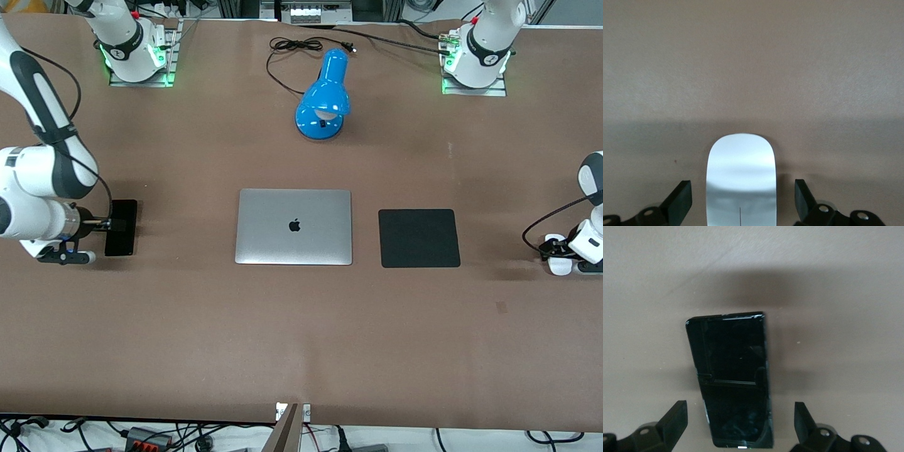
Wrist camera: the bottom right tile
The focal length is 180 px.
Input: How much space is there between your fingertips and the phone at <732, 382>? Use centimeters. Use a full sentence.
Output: From the fingertips, the distance to the phone at <732, 382> comes to 2.7 centimeters.
